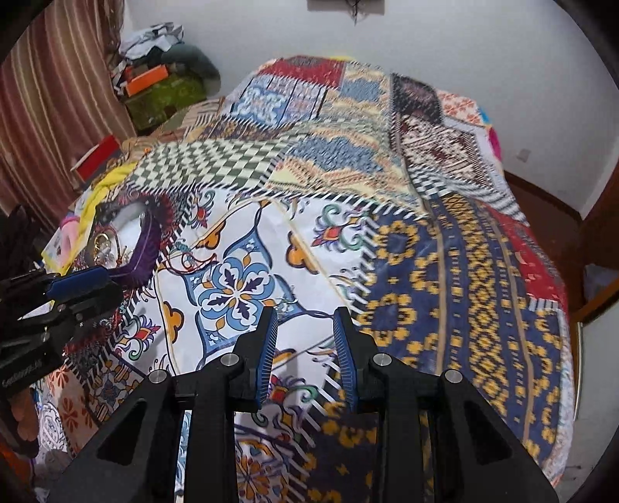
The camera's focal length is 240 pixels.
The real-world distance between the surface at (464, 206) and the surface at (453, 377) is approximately 21 centimeters.
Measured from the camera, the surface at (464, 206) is 21 centimeters away.
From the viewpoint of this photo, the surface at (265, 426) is 12 centimeters away.
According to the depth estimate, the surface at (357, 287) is 18 centimeters from the camera.
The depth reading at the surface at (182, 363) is 16 centimeters.
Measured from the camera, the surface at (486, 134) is 43 centimeters away.
